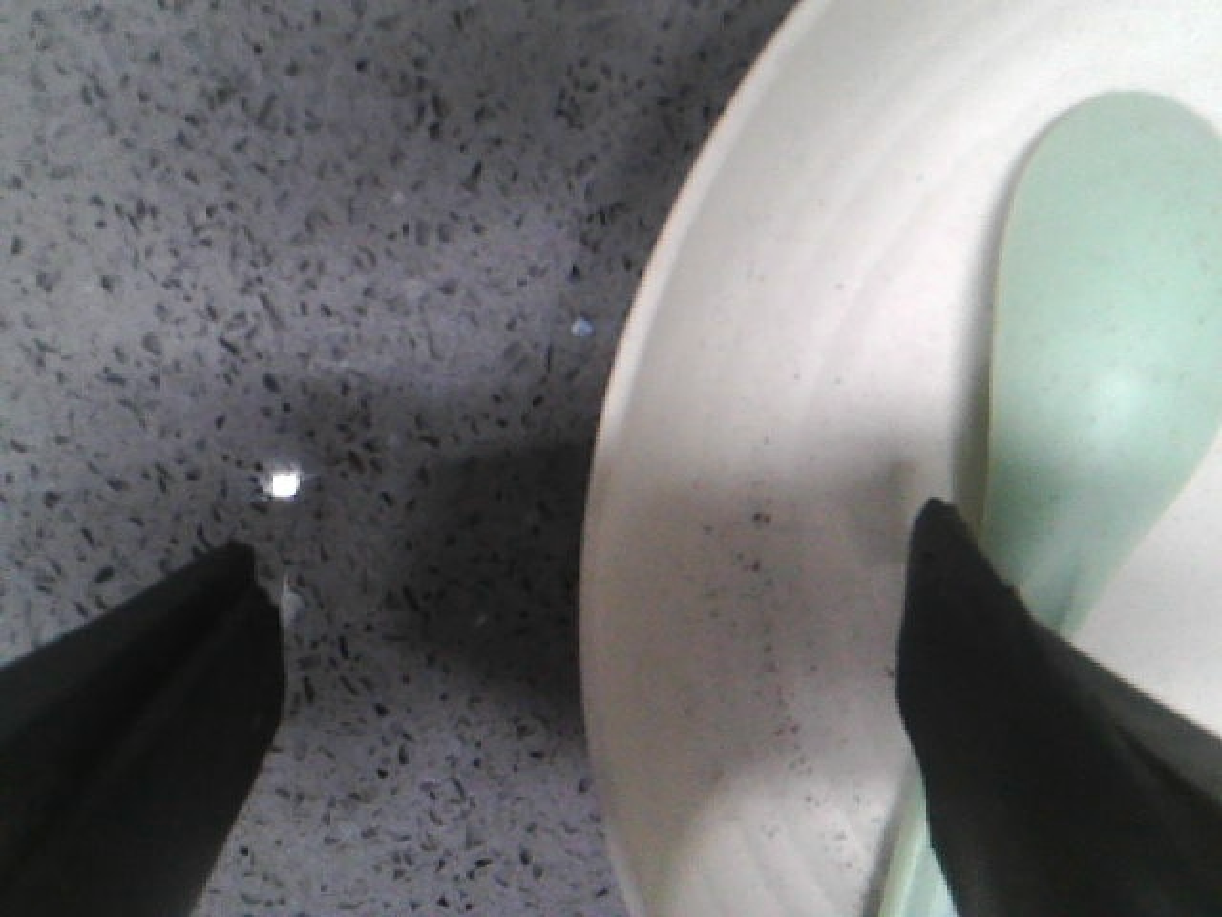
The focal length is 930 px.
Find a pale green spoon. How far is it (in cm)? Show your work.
Location: (1104, 373)
Opposite edges: (1092, 600), (1124, 95)
Size in pixels = sqrt((1124 - 1092)^2 + (600 - 95)^2) = 506 px
Actual size: about 7.3 cm
Distance = focal length * actual size / size in pixels = 930 * 7.3 / 506 = 13.4 cm
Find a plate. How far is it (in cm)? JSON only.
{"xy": [795, 396], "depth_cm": 13.6}
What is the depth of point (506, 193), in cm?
13.8
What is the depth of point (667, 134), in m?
0.138
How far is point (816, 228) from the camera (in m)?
0.128
